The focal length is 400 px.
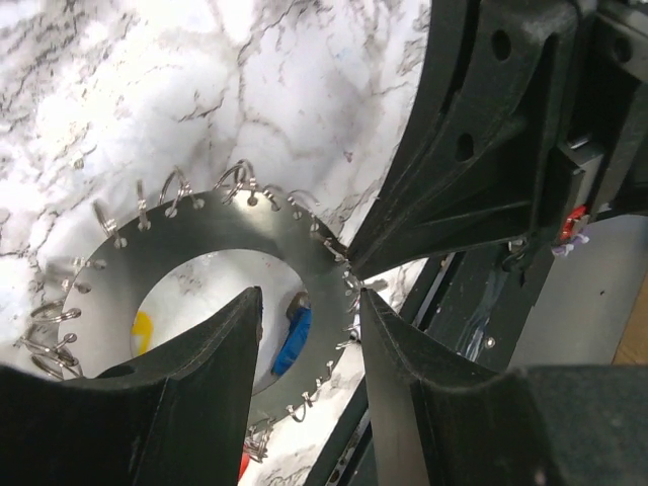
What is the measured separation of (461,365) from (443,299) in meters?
0.264

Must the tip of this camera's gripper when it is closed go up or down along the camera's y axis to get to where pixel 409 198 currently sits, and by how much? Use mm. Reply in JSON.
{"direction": "up", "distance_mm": 38}

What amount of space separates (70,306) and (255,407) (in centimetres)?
10.8

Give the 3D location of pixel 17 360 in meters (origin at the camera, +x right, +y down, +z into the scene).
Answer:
(-0.130, 0.048, 0.165)

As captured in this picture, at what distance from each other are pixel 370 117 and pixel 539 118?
6.61 inches

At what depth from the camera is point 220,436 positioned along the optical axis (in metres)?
0.088

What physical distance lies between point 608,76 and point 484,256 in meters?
0.268

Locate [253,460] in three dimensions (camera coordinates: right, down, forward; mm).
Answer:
(-43, 124, 229)

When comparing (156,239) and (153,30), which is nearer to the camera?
(156,239)

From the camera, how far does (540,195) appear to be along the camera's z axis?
150 millimetres

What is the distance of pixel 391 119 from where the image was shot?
11.30 inches

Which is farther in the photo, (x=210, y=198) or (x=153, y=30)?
(x=153, y=30)

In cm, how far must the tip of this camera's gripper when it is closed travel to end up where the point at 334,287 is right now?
5.5

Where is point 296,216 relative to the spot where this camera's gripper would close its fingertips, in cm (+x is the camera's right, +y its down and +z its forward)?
(-0.8, -3.3, 3.4)

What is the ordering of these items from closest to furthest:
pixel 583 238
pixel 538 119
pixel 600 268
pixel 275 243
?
pixel 538 119 → pixel 275 243 → pixel 583 238 → pixel 600 268

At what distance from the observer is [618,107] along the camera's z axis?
11.1cm

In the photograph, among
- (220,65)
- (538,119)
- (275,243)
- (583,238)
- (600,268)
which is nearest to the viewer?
(538,119)

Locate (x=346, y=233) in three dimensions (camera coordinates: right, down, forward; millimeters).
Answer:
(13, -10, 266)

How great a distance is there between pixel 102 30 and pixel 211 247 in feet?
0.368

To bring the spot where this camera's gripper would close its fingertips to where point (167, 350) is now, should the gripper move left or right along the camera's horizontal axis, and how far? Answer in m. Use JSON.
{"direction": "left", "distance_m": 0.029}

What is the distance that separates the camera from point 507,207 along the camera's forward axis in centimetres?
15.6

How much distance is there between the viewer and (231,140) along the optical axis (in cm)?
21.7

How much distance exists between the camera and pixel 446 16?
4.75 inches

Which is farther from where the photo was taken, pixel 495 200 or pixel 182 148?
pixel 182 148

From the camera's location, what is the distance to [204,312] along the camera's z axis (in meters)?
0.212

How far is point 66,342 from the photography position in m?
0.165
